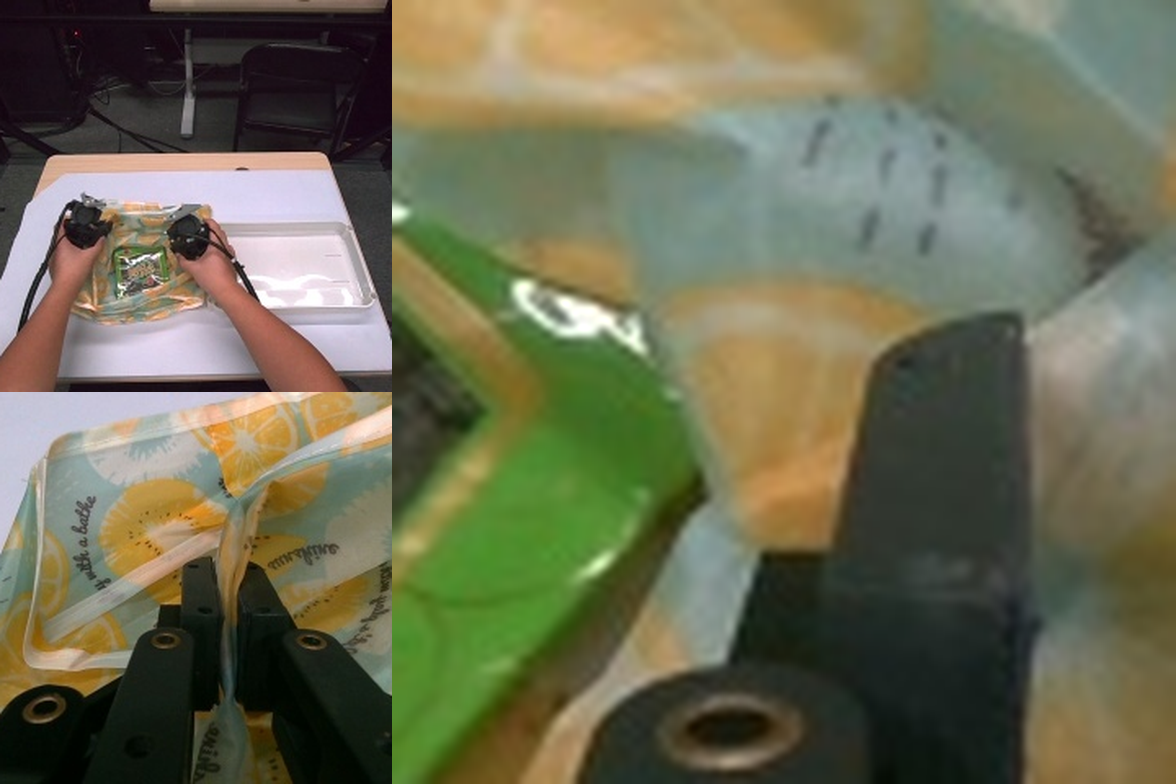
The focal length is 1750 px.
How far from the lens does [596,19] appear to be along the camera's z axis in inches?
4.52

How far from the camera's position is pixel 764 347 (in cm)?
10.5

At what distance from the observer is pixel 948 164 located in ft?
0.356

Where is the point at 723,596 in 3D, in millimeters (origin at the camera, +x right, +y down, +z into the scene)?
(-3, 12, 106)

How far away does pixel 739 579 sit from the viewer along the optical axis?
103mm

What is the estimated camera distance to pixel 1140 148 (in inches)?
4.06

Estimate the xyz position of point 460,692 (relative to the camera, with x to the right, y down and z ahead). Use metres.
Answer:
(-0.021, 0.020, 0.119)

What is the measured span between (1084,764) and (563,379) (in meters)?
0.048

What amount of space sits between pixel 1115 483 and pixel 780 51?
0.038m

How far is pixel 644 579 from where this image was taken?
4.76 inches

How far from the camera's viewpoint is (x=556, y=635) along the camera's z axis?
12.1 centimetres

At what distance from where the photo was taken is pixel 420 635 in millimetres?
121

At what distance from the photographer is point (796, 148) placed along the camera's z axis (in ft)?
0.359

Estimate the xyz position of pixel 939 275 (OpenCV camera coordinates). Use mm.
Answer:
(10, -7, 105)

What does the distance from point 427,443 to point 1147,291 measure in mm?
55
